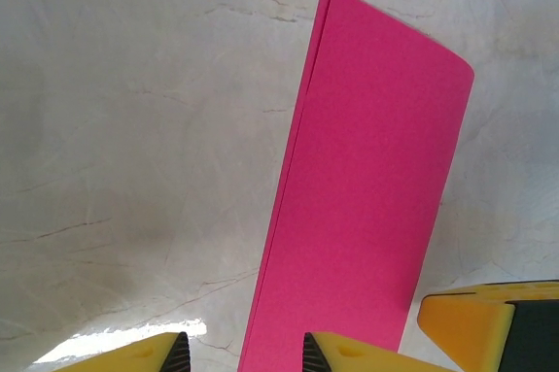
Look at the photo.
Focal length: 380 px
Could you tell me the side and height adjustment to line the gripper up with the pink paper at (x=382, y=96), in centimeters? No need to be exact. right: 5; up: 5
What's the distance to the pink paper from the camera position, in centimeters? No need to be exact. 15
